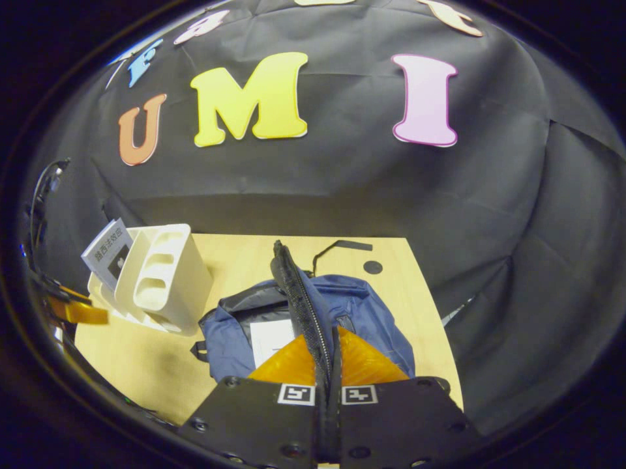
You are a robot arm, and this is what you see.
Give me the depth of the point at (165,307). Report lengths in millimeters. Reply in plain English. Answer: The scene depth at the point at (165,307) is 315 millimetres.
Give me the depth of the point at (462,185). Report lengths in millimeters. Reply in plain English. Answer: The scene depth at the point at (462,185) is 497 millimetres.
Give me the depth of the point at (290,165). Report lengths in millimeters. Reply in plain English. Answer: The scene depth at the point at (290,165) is 561 millimetres.
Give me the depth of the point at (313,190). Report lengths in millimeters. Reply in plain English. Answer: The scene depth at the point at (313,190) is 591 millimetres.
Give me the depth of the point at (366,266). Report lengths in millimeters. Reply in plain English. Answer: The scene depth at the point at (366,266) is 588 millimetres.
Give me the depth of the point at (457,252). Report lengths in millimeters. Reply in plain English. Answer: The scene depth at the point at (457,252) is 621 millimetres.
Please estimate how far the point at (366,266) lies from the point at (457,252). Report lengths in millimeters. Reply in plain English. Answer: In the real scene, the point at (366,266) and the point at (457,252) are separated by 349 millimetres, point to point.
